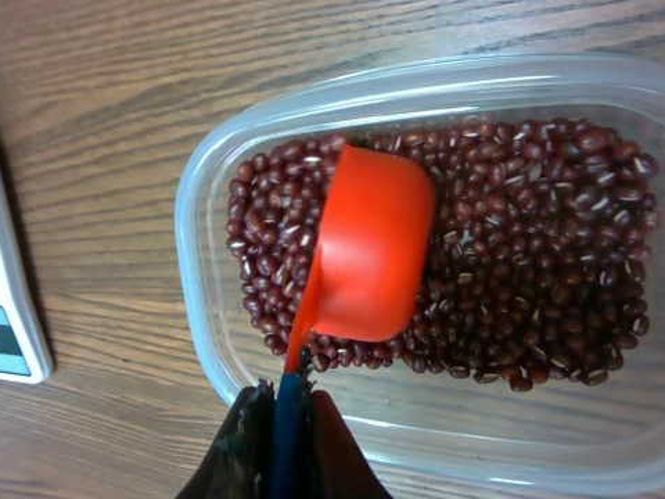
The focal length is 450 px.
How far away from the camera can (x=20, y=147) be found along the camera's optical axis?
263mm

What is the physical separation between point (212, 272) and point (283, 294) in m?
0.031

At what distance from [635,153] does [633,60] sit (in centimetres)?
4.9

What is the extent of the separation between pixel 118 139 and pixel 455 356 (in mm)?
203

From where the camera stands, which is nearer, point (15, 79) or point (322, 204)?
point (322, 204)

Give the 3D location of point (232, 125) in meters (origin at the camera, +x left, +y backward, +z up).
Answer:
(0.031, -0.135, 0.038)

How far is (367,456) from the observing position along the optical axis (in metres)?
0.236

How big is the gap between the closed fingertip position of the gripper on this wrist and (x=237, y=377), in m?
0.075

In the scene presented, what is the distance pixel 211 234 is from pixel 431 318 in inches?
3.45

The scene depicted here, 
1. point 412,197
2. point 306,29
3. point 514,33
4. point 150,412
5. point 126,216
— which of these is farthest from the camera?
point 150,412

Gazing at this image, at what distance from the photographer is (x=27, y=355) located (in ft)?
0.926

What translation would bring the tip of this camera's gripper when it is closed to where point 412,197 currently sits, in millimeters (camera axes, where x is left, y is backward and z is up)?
(-32, -46, 50)

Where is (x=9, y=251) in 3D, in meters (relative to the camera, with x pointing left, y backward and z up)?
(0.204, -0.267, -0.001)

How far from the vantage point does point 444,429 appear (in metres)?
0.218

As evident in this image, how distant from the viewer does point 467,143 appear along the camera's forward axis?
155 millimetres

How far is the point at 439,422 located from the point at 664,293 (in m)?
0.106

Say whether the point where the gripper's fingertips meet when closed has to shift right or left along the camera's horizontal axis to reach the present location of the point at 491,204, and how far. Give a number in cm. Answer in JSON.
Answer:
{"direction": "right", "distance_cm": 6.1}

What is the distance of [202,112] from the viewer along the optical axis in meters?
0.218

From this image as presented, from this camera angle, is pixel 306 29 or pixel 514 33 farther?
pixel 306 29

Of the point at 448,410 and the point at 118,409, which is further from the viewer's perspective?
the point at 118,409

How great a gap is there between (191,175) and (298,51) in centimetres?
8.9

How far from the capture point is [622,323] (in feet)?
0.505

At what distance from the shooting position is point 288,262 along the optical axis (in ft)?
0.557

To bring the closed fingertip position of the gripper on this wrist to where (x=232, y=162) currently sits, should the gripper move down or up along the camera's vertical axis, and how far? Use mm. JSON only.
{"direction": "up", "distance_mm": 63}

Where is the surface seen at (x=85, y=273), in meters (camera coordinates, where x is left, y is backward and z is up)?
(0.155, -0.270, -0.015)

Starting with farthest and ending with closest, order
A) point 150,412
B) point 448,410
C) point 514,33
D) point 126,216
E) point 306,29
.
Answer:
1. point 150,412
2. point 126,216
3. point 448,410
4. point 306,29
5. point 514,33

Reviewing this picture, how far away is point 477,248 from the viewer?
0.166 m
